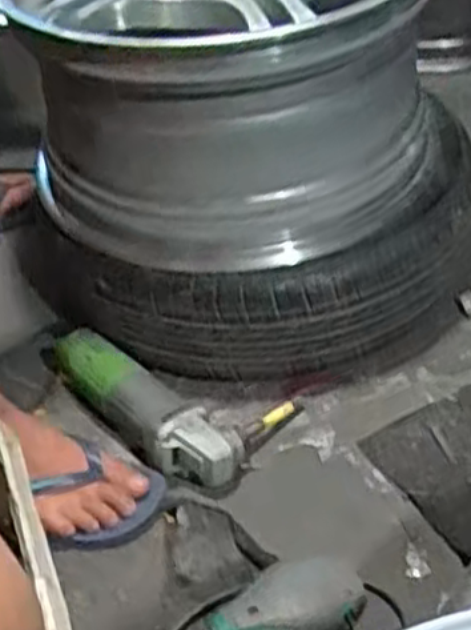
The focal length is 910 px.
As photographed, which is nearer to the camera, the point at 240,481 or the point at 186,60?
the point at 186,60

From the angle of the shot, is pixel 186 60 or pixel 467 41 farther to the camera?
pixel 467 41

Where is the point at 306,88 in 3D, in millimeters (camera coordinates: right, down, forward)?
(61, -195, 801)

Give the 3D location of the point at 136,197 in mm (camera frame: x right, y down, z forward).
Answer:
(-97, -114, 892)

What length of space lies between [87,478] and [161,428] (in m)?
0.087

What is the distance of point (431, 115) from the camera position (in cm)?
110.0

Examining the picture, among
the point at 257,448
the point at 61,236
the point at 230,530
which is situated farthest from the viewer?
the point at 61,236

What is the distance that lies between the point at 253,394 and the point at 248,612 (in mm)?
355

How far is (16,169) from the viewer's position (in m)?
1.392

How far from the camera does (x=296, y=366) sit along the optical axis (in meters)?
0.989

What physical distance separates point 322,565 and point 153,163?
401 millimetres

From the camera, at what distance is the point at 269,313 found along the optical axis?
93.8 centimetres

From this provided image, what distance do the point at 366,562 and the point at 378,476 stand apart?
0.102 meters

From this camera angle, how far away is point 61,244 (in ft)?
3.408

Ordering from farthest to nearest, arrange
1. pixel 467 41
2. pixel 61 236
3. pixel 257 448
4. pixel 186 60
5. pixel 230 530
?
pixel 467 41 > pixel 61 236 > pixel 257 448 > pixel 230 530 > pixel 186 60

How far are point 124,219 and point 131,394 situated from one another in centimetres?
18.1

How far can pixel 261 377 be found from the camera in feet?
3.271

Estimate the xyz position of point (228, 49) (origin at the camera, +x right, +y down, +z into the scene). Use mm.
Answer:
(-6, -214, 752)

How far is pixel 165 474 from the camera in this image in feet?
2.949

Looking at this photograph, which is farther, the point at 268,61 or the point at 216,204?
the point at 216,204

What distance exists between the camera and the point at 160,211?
90.1 centimetres

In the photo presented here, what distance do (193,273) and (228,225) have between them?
0.242 feet

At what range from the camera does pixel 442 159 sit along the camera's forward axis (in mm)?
1072
